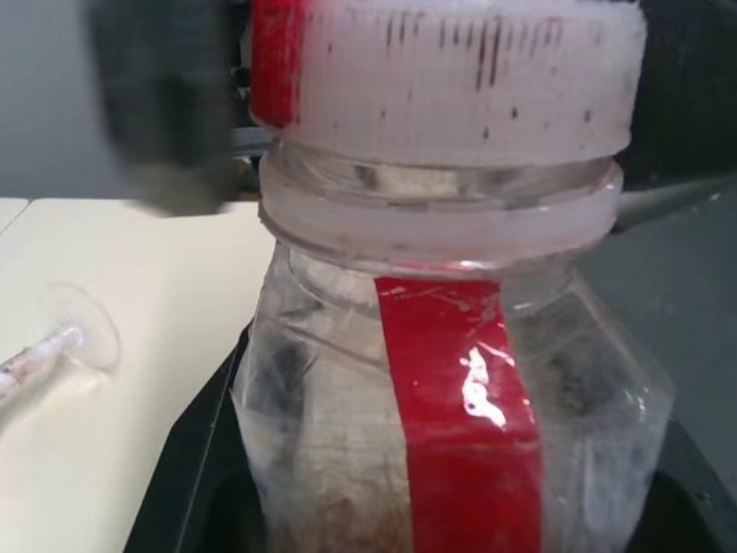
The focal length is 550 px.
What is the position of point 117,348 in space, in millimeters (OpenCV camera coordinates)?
(-172, 49, 369)

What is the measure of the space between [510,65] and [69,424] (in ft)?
1.114

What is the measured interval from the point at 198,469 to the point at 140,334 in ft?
1.155

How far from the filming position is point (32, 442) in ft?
0.990

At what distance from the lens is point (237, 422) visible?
0.065m

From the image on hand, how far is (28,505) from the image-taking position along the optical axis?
271 millimetres

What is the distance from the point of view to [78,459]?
29.7cm

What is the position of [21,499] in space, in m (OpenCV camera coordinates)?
(-0.178, 0.115, 0.274)

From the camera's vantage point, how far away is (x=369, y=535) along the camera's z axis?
6.0 centimetres

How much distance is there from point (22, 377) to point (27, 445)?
44 mm

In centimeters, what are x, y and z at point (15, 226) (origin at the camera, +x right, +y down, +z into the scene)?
(-33.7, -4.8, 50.8)

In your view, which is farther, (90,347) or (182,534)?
(90,347)

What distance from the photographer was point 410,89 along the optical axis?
0.056m

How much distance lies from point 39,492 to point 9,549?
3.0cm

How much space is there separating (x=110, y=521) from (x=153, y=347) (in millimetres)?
130

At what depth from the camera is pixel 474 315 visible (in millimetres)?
61

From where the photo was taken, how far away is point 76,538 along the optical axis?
0.260 m

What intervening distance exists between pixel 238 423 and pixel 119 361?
13.12 inches

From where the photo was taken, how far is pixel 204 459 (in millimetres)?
63
